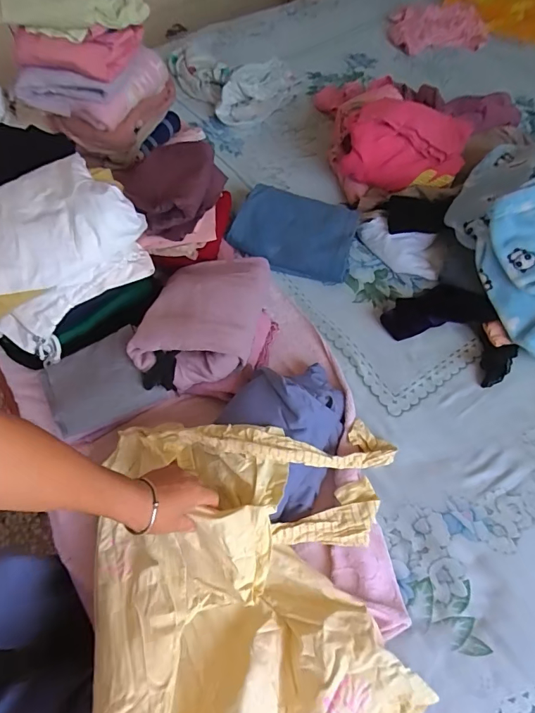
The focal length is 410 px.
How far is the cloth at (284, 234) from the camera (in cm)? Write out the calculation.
Edge pixels: (232, 221), (349, 252)
Actual size ≈ 26.9 cm
Size in the image = √((349 − 232)² + (252 − 221)²) = 121 px
Distance from the camera = focal length × actual size / size in the image = 410 × 26.9 / 121 = 91.1 cm
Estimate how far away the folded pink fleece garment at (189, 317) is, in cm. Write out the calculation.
Edge pixels: (127, 346), (262, 346)
Actual size ≈ 24.1 cm
Size in the image = 262 − 127 = 135 px
Distance from the camera = focal length × actual size / size in the image = 410 × 24.1 / 135 = 73.2 cm
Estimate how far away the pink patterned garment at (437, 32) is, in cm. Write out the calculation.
Edge pixels: (386, 32), (485, 24)
Actual size ≈ 35.4 cm
Size in the image = √((485 − 386)² + (32 − 24)²) = 99 px
Distance from the camera = focal length × actual size / size in the image = 410 × 35.4 / 99 = 146.6 cm
